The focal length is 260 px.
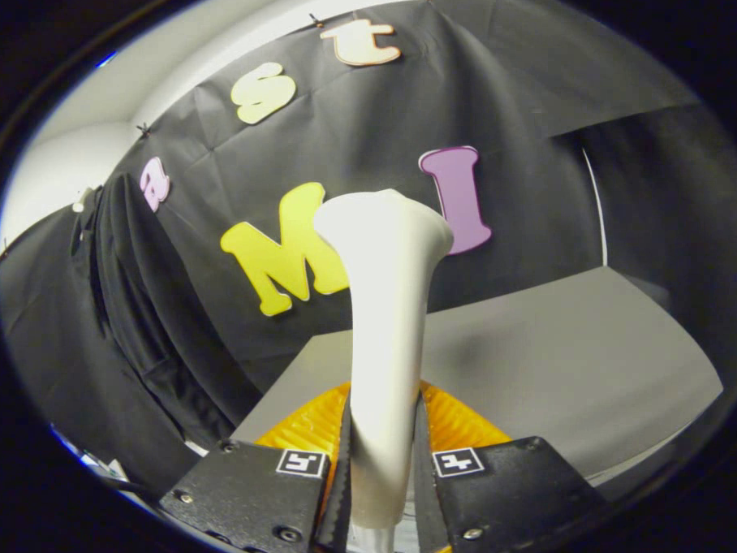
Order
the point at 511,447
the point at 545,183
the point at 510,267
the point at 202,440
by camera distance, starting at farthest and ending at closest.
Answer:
the point at 510,267 → the point at 545,183 → the point at 202,440 → the point at 511,447

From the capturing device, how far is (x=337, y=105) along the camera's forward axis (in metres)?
0.501

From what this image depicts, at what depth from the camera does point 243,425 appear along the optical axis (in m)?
0.239

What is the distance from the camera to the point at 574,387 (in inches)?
5.12

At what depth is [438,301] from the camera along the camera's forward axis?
65.7 centimetres

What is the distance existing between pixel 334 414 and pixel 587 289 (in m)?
0.305

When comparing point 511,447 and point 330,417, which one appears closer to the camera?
point 511,447

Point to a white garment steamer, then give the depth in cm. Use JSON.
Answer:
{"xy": [386, 307], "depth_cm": 12.9}

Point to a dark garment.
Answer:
[127, 307]

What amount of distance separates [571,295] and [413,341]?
0.789ft

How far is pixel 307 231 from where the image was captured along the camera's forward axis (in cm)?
63.2

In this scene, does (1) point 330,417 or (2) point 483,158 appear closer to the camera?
(1) point 330,417

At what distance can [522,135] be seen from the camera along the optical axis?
0.417 meters

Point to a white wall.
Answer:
(71, 162)

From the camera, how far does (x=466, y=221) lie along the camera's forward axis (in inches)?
22.51

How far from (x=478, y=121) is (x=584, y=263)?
1.625 ft

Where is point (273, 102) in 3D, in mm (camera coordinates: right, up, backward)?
(-272, 546, -523)

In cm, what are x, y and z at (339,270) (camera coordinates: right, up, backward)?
(-7.2, 1.6, -65.5)

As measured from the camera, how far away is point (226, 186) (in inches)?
24.73

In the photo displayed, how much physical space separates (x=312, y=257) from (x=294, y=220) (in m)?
0.119

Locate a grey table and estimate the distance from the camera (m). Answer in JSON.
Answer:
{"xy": [558, 373], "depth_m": 0.152}
